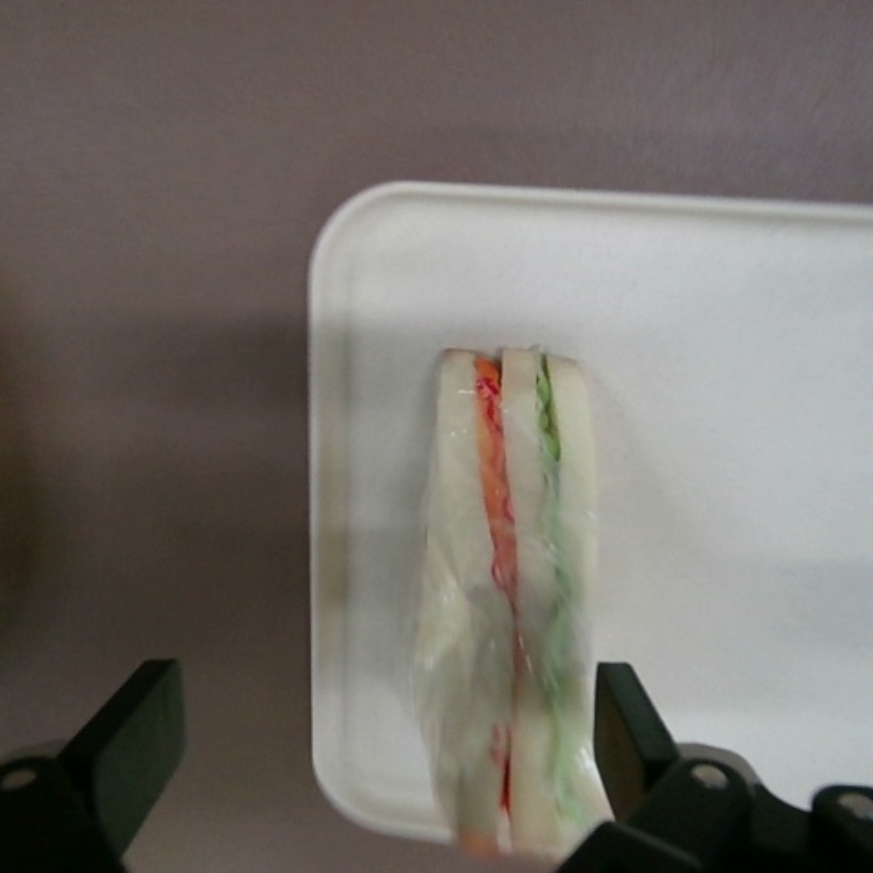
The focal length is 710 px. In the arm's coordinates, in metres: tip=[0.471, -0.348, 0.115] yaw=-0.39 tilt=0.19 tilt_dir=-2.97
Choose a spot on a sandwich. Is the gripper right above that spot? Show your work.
Sandwich: at (513, 619)
Spot straight below the gripper: (431, 578)
Offset right in the image ≈ 0.026 m
Offset up in the image ≈ -0.008 m
Image right, in the arm's axes = (cos(yaw), sin(yaw)) = (cos(-0.39), sin(-0.39)) = (0.925, -0.380)
Image up, in the arm's axes = (-sin(yaw), cos(yaw)) = (0.380, 0.925)
Move = offset right × image right + offset up × image up = 0.026 × (0.925, -0.380) + (-0.008) × (0.380, 0.925) = (0.021, -0.017) m
Goal = tip + move = (0.471, -0.348) + (0.021, -0.017) = (0.492, -0.365) m
Length of the move = √(0.021² + (-0.017)²) = 0.027 m
Lined up (within 0.02 m)? 0.027 ≥ 0.02, so no
